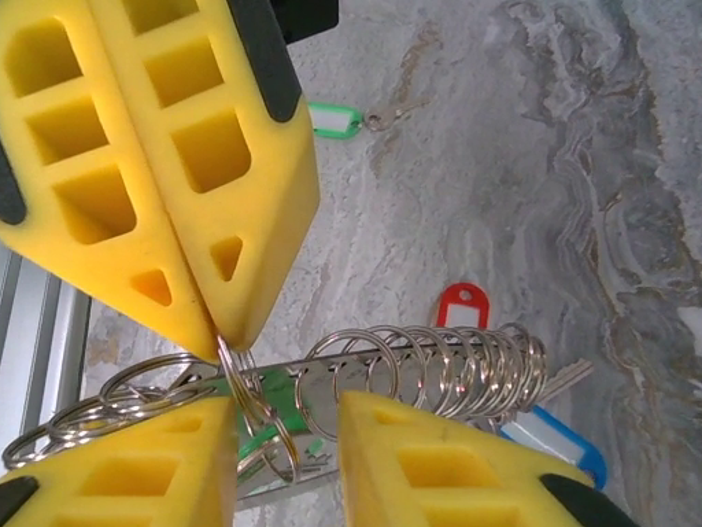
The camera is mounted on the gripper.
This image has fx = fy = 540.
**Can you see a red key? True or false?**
True

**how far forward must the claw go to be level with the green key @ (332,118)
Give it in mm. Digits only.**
248

